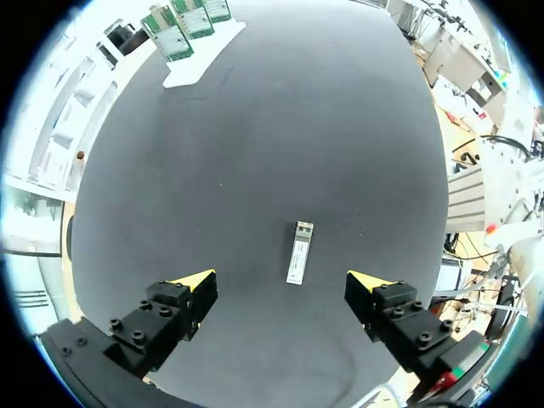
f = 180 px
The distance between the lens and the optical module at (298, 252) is 15.4 cm.
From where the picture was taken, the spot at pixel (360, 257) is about 15.7 cm away.
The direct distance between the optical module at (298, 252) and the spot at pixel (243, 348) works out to 12.7 cm.
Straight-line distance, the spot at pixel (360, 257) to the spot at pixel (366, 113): 16.9 cm.
